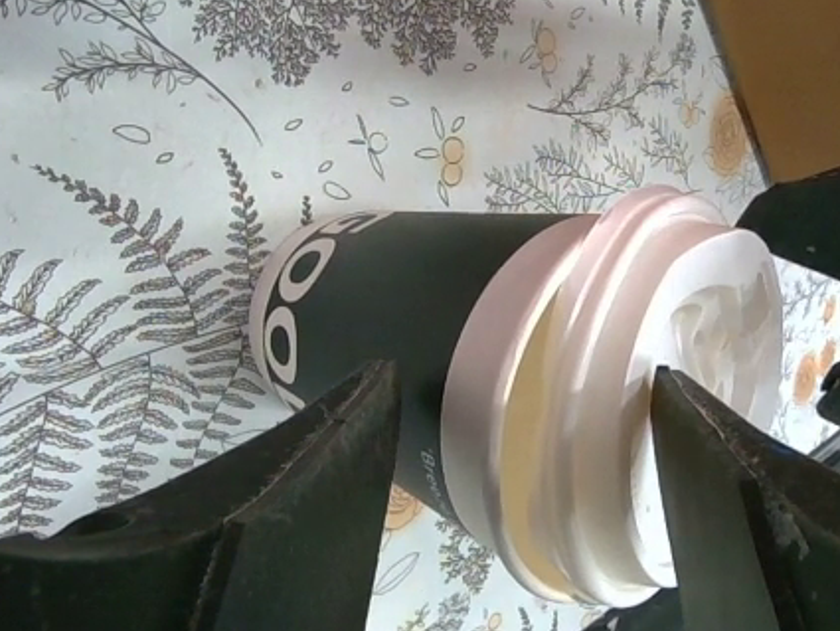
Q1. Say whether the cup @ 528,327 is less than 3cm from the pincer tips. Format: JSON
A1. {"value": true}

